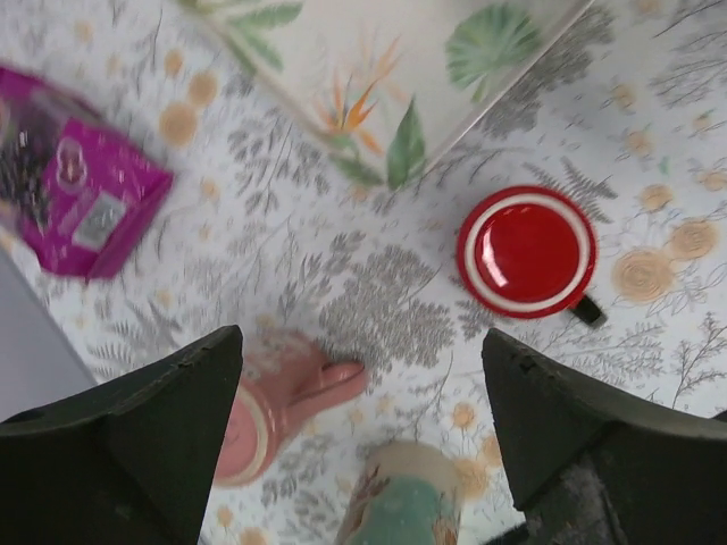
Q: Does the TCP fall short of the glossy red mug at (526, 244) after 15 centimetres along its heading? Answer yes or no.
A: no
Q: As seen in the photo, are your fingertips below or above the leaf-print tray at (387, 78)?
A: below
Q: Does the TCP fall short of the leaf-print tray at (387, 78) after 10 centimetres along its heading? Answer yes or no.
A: yes
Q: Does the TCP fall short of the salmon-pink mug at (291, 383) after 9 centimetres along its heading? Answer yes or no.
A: no
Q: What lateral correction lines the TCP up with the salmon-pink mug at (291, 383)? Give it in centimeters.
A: left 5.2 centimetres
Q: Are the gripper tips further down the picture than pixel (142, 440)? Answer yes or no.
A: no
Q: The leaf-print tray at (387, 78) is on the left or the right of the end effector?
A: right
